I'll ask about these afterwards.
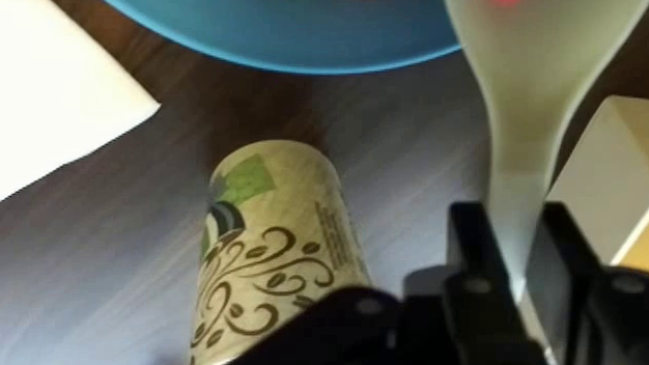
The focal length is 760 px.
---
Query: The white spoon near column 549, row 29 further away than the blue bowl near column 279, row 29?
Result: No.
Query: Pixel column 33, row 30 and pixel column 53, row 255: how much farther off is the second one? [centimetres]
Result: Close to 9.0 cm.
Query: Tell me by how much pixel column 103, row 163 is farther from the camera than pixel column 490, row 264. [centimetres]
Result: Around 20.2 cm deeper.
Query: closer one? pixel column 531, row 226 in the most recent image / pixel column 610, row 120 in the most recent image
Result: That's pixel column 531, row 226 in the most recent image.
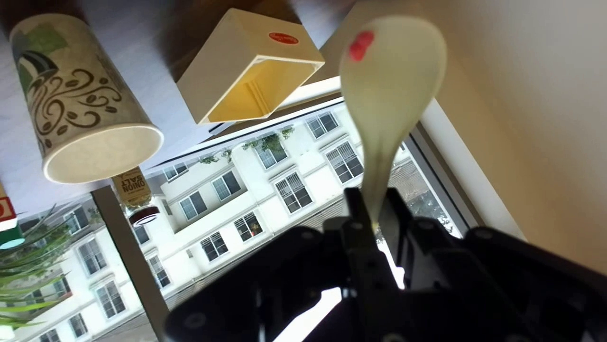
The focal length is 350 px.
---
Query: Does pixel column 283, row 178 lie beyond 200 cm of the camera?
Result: Yes.
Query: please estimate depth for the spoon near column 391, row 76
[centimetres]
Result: 14.3 cm, roughly.
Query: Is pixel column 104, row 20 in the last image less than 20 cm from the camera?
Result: No.
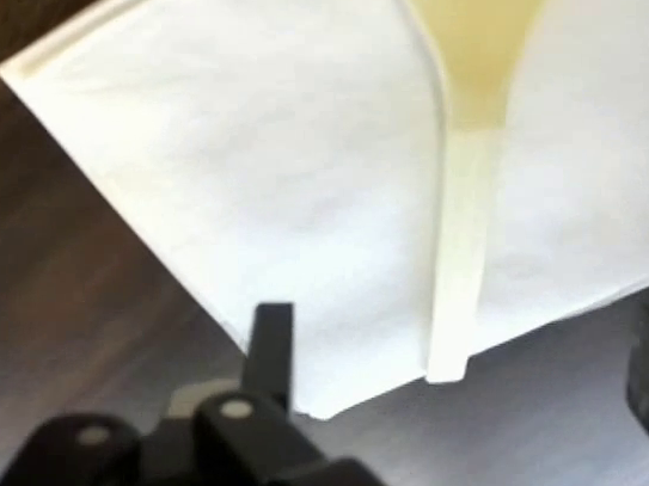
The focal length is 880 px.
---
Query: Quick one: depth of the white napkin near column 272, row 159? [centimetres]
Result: 19.0 cm or so.
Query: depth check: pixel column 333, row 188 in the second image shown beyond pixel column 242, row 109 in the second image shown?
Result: Yes.
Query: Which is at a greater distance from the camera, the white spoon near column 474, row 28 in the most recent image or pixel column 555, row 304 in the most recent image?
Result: pixel column 555, row 304 in the most recent image
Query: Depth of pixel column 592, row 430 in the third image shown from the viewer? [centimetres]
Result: I'd estimate 25.4 cm.
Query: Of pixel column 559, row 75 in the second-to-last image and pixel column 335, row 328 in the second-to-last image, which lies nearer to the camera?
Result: Looks like pixel column 335, row 328 in the second-to-last image.
